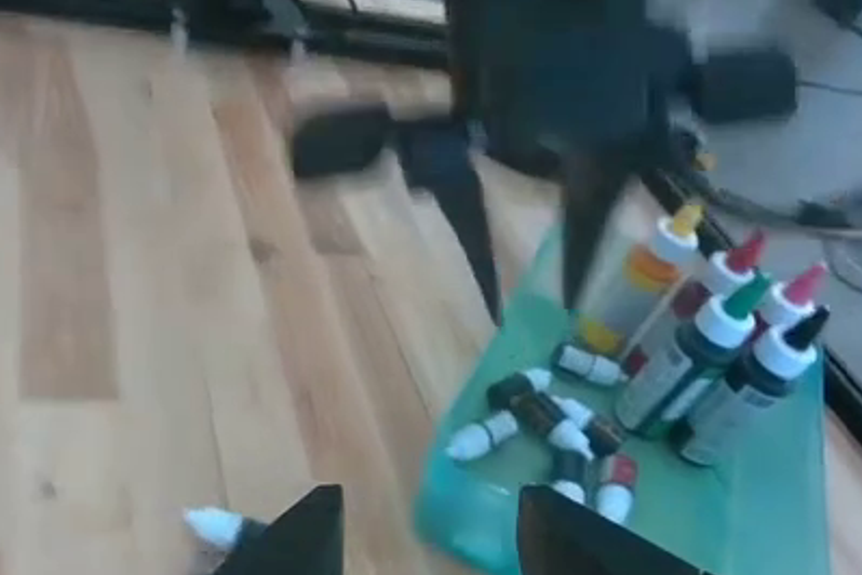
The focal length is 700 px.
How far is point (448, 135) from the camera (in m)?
0.27
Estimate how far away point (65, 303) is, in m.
0.39
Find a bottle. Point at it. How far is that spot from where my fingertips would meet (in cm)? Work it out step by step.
Where the fingertips would meet: pixel (431, 511), depth ~ 10.9 cm
Bottle: pixel (768, 368), depth ~ 37.5 cm
Ahead = object depth - fingertip depth = 37.5 - 10.9 = 26.6 cm
Right of the fingertips ~ 20.7 cm
Down from the fingertips ~ -3.1 cm
Straight-line distance = sqrt(ahead**2 + right**2 + down**2) = sqrt(26.6**2 + 20.7**2 + (-3.1)**2) = 33.8 cm
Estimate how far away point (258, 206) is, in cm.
48.8
